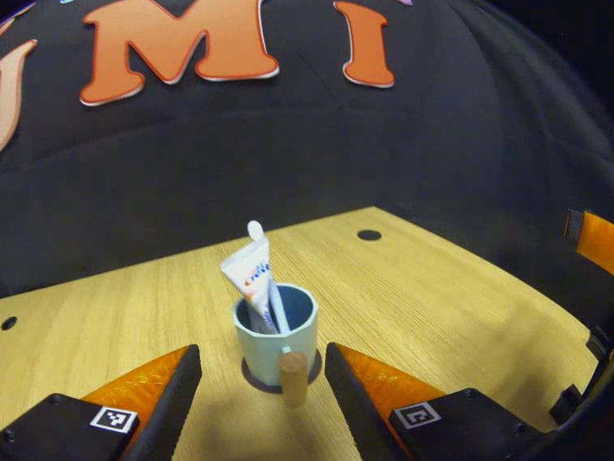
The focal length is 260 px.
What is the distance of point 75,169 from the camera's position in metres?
0.27

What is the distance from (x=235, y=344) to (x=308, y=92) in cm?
46.0

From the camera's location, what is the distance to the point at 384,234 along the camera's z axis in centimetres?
55.9

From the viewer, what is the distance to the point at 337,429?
0.592ft

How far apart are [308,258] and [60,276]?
49.0cm

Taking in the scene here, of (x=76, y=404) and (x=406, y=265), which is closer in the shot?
(x=76, y=404)

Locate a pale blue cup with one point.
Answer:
(275, 341)

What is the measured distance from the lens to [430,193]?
630 mm

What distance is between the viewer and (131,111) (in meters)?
0.28

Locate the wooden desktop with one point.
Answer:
[453,310]

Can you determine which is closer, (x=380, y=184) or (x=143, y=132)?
(x=143, y=132)

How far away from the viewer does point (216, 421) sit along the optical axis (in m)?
0.18

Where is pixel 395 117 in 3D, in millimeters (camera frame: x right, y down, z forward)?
(201, -275, 486)

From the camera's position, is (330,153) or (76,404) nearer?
(76,404)

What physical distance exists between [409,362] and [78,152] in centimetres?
57.2

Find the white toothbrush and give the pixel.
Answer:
(255,232)

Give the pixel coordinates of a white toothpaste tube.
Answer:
(252,278)

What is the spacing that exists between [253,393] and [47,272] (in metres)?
0.45

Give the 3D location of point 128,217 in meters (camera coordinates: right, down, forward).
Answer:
(-0.283, -0.030, 0.343)

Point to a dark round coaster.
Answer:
(252, 379)

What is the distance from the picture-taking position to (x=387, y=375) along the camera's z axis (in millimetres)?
101

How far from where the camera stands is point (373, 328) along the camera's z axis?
0.33 meters
